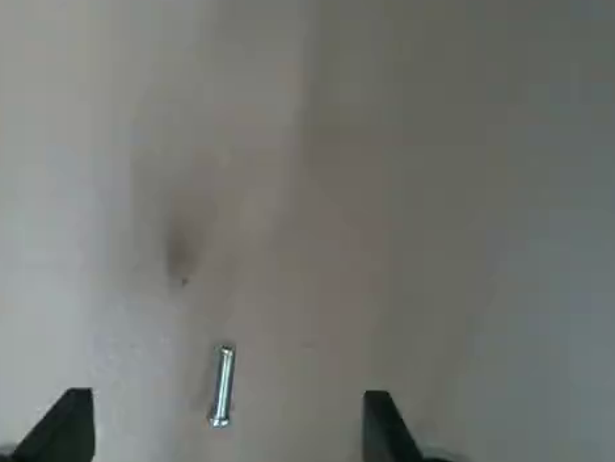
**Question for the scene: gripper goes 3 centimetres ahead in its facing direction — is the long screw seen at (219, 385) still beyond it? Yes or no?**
yes

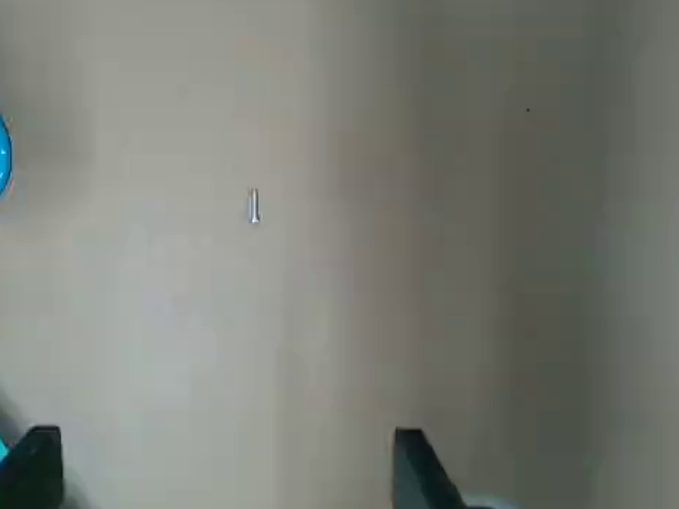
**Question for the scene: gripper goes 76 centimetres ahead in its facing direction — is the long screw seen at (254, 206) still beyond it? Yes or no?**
no

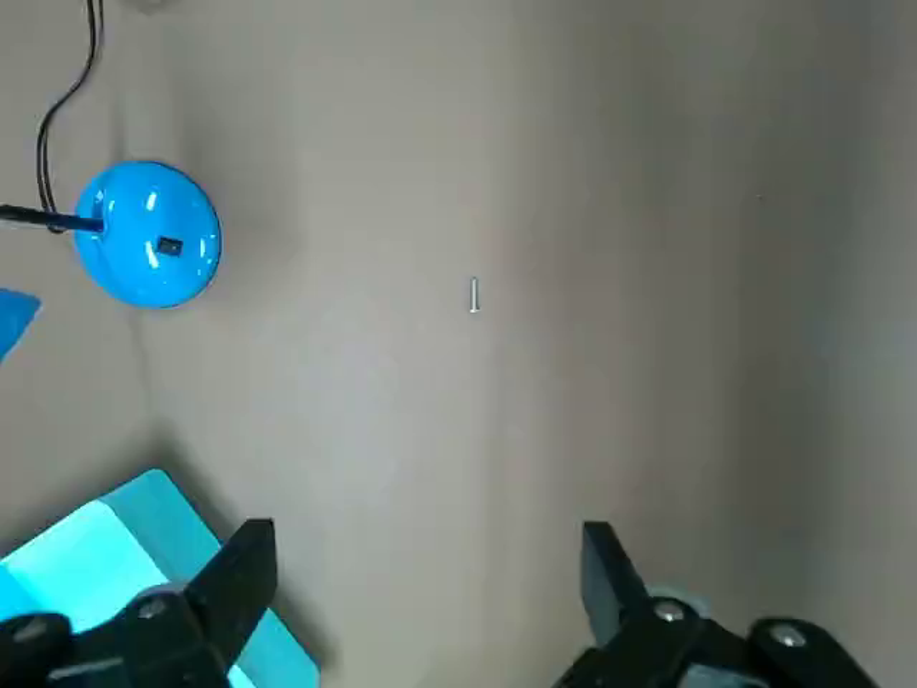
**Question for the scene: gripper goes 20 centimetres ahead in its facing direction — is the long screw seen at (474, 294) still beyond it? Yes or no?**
yes

